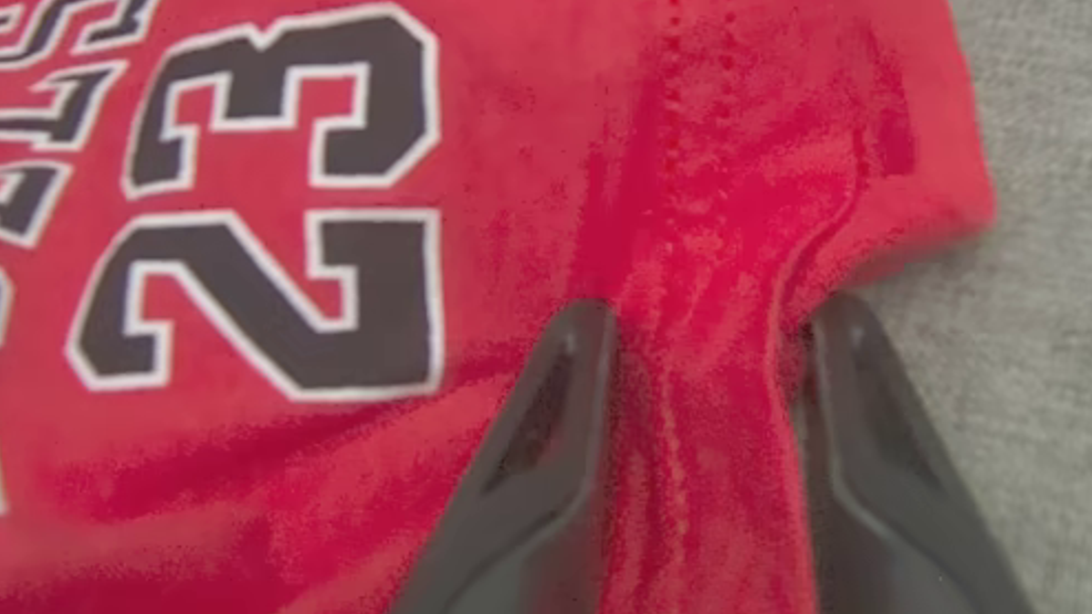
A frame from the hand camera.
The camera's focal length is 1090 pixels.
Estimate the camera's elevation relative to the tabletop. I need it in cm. It's 8.4 centimeters up.
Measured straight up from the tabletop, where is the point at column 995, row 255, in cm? It's 0.0 centimeters up.
